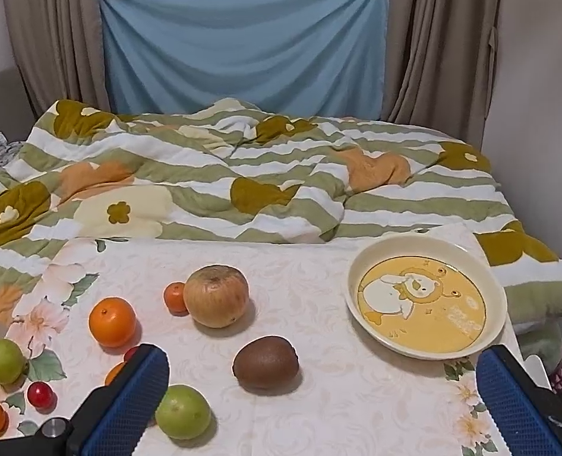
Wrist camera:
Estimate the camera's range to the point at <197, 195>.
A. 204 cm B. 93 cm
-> B
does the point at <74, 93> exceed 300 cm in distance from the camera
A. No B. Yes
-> A
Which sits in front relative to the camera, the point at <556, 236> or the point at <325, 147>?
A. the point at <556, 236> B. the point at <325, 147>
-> A
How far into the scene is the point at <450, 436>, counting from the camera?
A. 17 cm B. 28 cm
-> B
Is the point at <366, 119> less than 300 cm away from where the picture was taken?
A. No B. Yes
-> B
